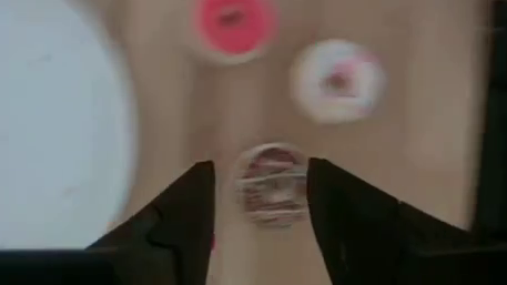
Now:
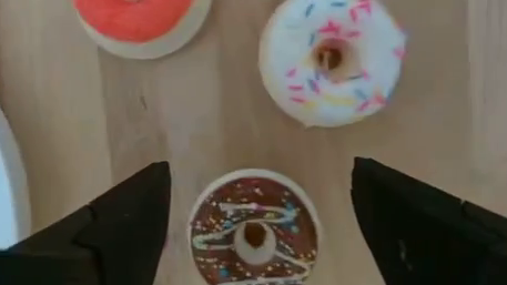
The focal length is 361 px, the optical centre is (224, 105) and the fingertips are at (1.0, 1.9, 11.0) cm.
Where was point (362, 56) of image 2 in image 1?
[356, 84]
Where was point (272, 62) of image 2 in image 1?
[304, 80]
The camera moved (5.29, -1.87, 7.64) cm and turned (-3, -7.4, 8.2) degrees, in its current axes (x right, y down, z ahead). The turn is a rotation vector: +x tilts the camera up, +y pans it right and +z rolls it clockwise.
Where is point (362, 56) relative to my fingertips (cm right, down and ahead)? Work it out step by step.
Same point in image 1: (356, 84)
Lens distortion: small
Corrected for the turn = (356, 84) rotated by (3, 7.4, -8.2) degrees = (406, 40)
Parallax in x = 406 - 362 = 44 px
Pixels from centre = 406 - 224 = 182 px
Depth = (focal length × move right - pixels from centre × move ahead) / parallax = (361 × 5.29 - 182 × 7.64) / 44 = (1909.69 - 1390.48) / 44 = 519.21 / 44 = 11.8 cm
Right of the camera = (x - centre x) × depth / focal length = (362 - 224) × 11.8 / 361 = 4.5 cm
Down from the camera = (y - centre y) × depth / focal length = (56 - 105) × 11.8 / 361 = -1.6 cm
Offset = (right, down, depth) - fingertips = (4.5, -1.6, 11.8) - (1.0, 1.9, 11.0) = (3.5, -3.5, 0.8) cm
Would the fingertips close on that exact spot? no
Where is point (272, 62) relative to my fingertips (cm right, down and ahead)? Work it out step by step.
Same point in image 1: (304, 80)
Lens distortion: small
Corrected for the turn = (304, 80) rotated by (3, 7.4, -8.2) degrees = (349, 45)
Parallax in x = 349 - 272 = 77 px
Pixels from centre = 349 - 224 = 125 px
Depth = (focal length × move right - pixels from centre × move ahead) / parallax = (361 × 5.29 - 125 × 7.64) / 77 = (1909.69 - 955) / 77 = 954.69 / 77 = 12.4 cm
Right of the camera = (x - centre x) × depth / focal length = (272 - 224) × 12.4 / 361 = 1.6 cm
Down from the camera = (y - centre y) × depth / focal length = (62 - 105) × 12.4 / 361 = -1.5 cm
Offset = (right, down, depth) - fingertips = (1.6, -1.5, 12.4) - (1.0, 1.9, 11.0) = (0.6, -3.4, 1.4) cm
Would the fingertips close on that exact spot? no
